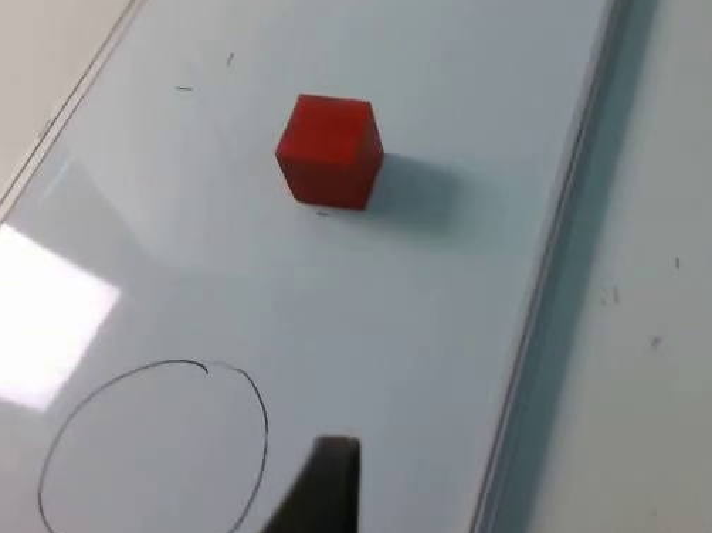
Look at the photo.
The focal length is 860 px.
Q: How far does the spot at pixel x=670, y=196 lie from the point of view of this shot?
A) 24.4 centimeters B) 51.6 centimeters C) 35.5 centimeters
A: B
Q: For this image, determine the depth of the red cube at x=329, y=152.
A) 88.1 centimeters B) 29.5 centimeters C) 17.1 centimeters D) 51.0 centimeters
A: D
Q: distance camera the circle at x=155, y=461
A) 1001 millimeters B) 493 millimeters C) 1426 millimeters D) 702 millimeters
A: B
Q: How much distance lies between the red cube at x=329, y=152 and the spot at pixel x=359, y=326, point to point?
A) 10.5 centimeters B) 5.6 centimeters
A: A
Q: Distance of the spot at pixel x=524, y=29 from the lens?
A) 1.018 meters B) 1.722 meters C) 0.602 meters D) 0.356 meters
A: C
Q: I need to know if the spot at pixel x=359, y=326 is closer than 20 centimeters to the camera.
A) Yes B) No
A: B
